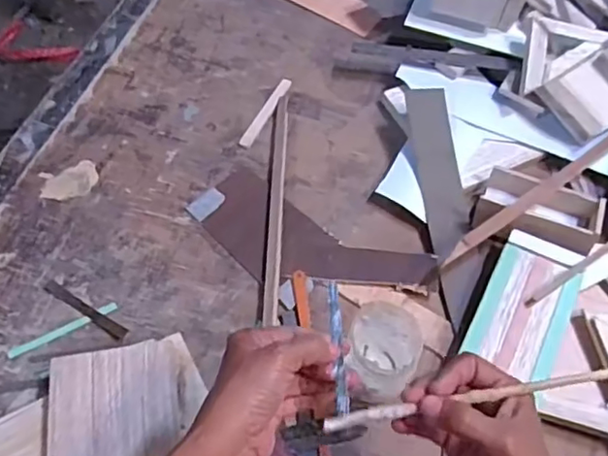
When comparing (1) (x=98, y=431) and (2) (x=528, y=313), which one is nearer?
(1) (x=98, y=431)

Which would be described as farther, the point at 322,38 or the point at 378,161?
the point at 322,38

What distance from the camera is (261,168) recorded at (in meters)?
0.678

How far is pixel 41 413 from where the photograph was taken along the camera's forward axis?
52.3cm

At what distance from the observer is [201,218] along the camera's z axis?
2.124 feet

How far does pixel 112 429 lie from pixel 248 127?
366 millimetres

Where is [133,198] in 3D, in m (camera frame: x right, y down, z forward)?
(-0.189, -0.033, 0.656)

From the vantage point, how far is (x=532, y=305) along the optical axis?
57.2 cm

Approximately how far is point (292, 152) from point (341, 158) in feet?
0.191

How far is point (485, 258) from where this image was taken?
24.97 inches

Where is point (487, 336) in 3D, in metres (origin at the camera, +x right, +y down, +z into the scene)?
(0.170, 0.100, 0.561)

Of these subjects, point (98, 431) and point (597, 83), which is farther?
point (597, 83)

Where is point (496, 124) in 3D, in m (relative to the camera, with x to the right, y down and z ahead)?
(0.226, -0.121, 0.697)

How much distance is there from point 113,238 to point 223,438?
0.341 metres

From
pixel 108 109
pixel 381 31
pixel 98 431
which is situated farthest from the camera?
pixel 381 31

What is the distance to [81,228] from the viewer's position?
63.8 cm

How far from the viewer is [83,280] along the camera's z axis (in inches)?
23.94

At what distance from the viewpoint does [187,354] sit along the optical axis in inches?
22.09

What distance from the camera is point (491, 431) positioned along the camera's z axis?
0.361 m

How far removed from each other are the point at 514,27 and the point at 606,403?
17.90 inches

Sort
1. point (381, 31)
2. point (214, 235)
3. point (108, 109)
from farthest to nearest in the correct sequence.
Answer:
point (381, 31)
point (108, 109)
point (214, 235)

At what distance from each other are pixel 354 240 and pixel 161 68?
34.2cm

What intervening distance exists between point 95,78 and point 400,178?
409 millimetres
